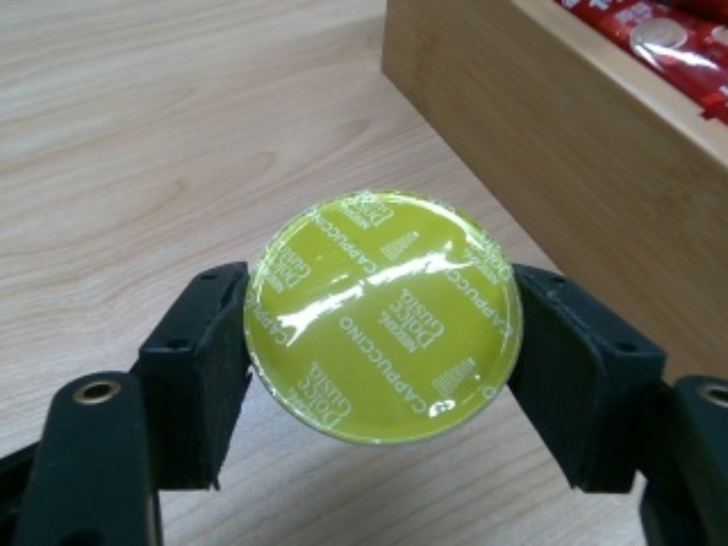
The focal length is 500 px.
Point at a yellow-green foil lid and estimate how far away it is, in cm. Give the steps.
Location: (383, 308)
Edges: (246, 317), (519, 317)
Apparent span = 519 - 246 = 273 px
True span ≈ 4.6 cm
Depth = focal length × true span / apparent span = 500 × 4.6 / 273 = 8.4 cm
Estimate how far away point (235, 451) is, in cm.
15.8
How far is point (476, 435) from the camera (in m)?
0.161
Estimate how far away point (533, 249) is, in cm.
20.1
